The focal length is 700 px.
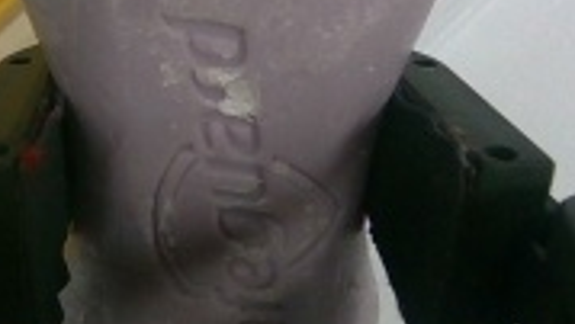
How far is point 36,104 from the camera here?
0.265ft

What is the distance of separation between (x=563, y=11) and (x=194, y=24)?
141 millimetres

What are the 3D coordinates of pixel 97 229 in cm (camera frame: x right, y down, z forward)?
(-2.4, 0.9, 8.6)

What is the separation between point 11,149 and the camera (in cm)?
7.0

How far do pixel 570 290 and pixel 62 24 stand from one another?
58 millimetres

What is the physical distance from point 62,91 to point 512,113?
13.6 cm

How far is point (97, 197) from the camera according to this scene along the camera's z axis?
84 millimetres

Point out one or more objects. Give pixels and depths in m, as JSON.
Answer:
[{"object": "purple soap bar", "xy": [236, 78], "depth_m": 0.075}]

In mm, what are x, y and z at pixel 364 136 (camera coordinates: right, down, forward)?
(9, -3, 89)

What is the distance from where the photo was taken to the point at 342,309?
0.310ft

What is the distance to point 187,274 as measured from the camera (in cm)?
8.6

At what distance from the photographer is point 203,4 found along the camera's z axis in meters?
0.071

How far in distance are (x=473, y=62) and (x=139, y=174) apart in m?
0.125

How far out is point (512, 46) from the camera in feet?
0.611

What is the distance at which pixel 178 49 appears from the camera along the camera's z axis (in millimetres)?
73
